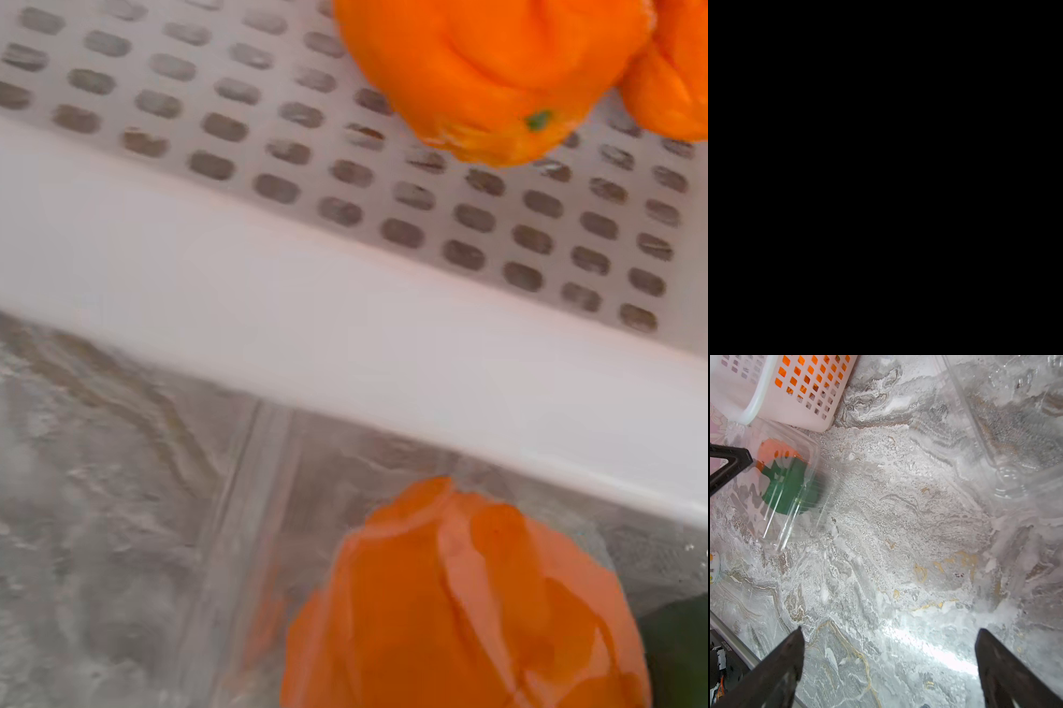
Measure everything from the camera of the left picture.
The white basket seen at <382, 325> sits 7.5 cm from the camera.
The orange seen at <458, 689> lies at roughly 10.5 cm from the camera.
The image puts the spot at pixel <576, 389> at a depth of 7.3 cm.
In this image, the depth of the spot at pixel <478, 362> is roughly 7.4 cm.
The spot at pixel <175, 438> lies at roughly 18.1 cm from the camera.
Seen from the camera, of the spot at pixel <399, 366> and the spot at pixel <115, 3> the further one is the spot at pixel <115, 3>.
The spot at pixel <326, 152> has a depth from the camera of 18.7 cm.
